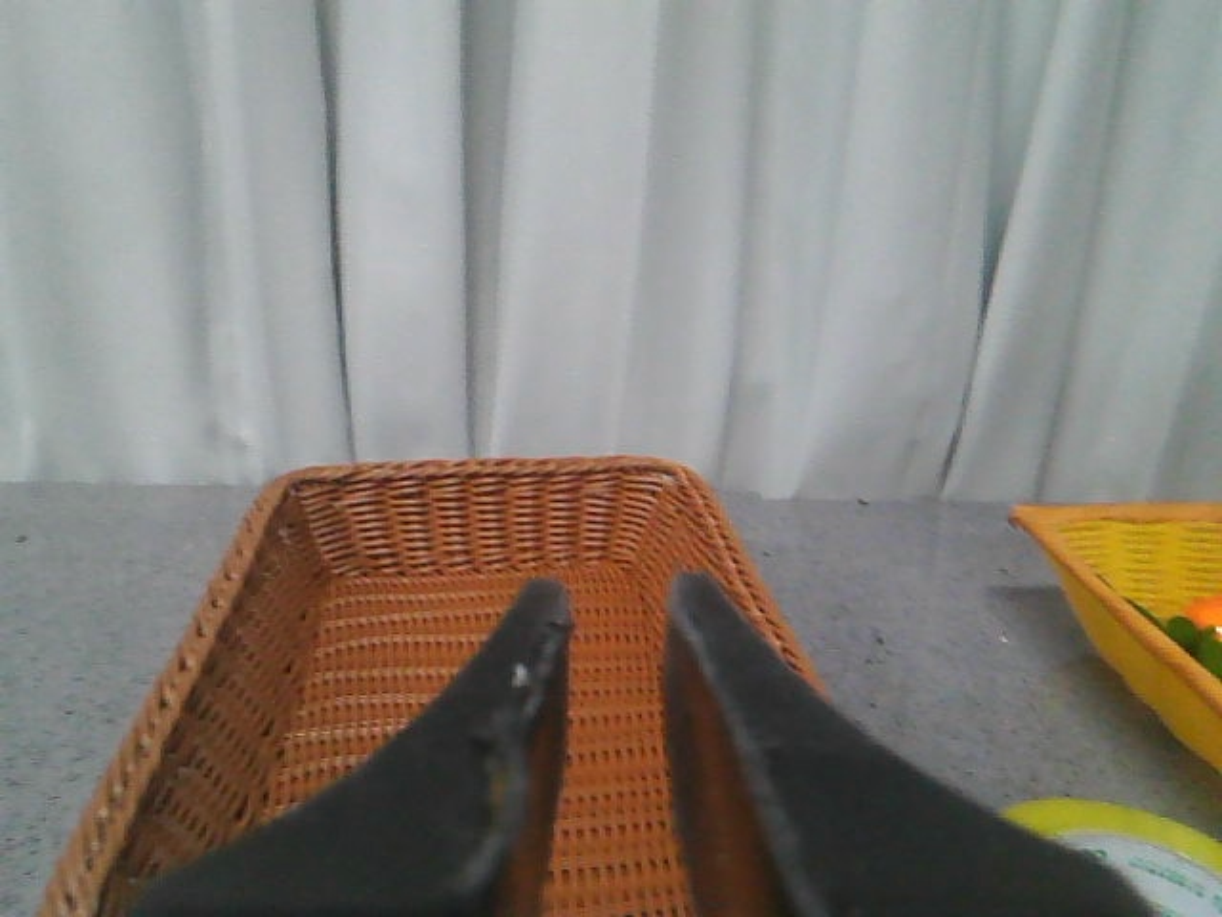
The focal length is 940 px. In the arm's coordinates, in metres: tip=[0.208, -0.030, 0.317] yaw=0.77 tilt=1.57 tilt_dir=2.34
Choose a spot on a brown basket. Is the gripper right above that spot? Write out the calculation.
Brown basket: pixel (478, 472)
Going straight down, the gripper lands: below the picture
Offset right in the picture ~ -0.056 m
Offset up in the picture ~ 0.399 m
Picture right, in the arm's axes = (cos(yaw), sin(yaw)) = (cos(0.77), sin(0.77)) = (0.718, 0.696)
Picture up, in the arm's axes = (-sin(yaw), cos(yaw)) = (-0.696, 0.718)
Move = offset right * picture right + offset up * picture up = -0.056 * (0.718, 0.696) + 0.399 * (-0.696, 0.718) = (-0.318, 0.248) m
Goal = tip + move = (0.208, -0.030) + (-0.318, 0.248) = (-0.110, 0.218) m
Distance to move = sqrt((-0.318)**2 + 0.248**2) = 0.403 m
Lined up (within 0.02 m)? 0.403 >= 0.02, so no
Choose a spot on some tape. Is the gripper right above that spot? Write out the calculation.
Tape: pixel (1127, 841)
Going straight down, the gripper lands: below the picture
Offset right in the picture ~ 0.192 m
Offset up in the picture ~ 0.151 m
Picture right, in the arm's axes = (cos(yaw), sin(yaw)) = (cos(0.77), sin(0.77)) = (0.718, 0.696)
Picture up, in the arm's axes = (-sin(yaw), cos(yaw)) = (-0.696, 0.718)
Move = offset right * picture right + offset up * picture up = 0.192 * (0.718, 0.696) + 0.151 * (-0.696, 0.718) = (0.033, 0.242) m
Goal = tip + move = (0.208, -0.030) + (0.033, 0.242) = (0.241, 0.212) m
Distance to move = sqrt(0.033**2 + 0.242**2) = 0.244 m
Lined up (within 0.02 m)? 0.244 >= 0.02, so no
